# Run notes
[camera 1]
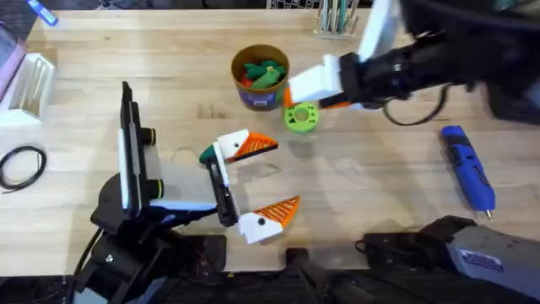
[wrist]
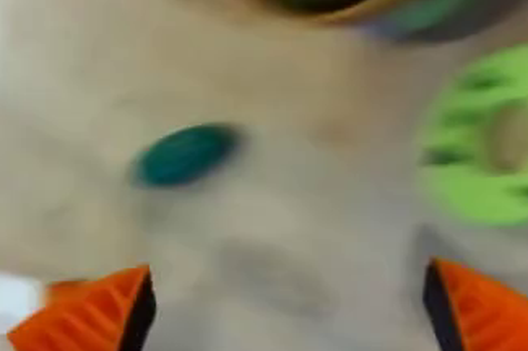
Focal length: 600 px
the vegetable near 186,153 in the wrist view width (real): 38 millimeters
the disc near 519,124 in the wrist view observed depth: 301 millimeters
